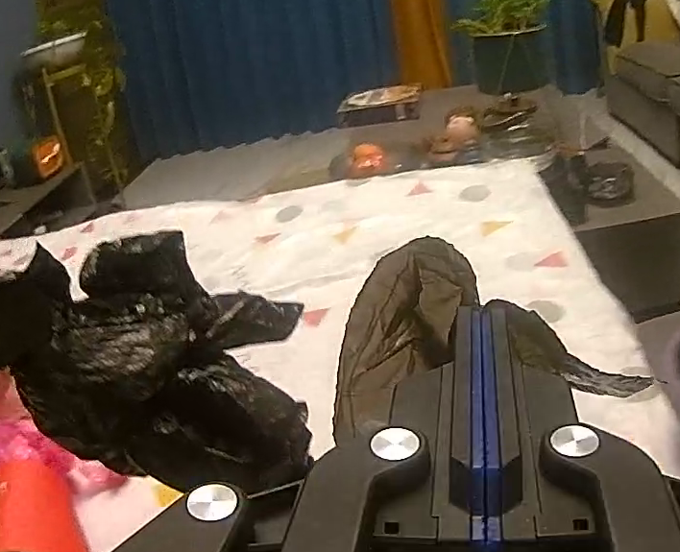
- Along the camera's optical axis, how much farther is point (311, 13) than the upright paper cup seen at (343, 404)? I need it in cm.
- I don't see an upright paper cup.
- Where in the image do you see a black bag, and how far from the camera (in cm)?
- (400, 314), 13.2 cm
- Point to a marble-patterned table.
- No marble-patterned table in view, so I can't say.
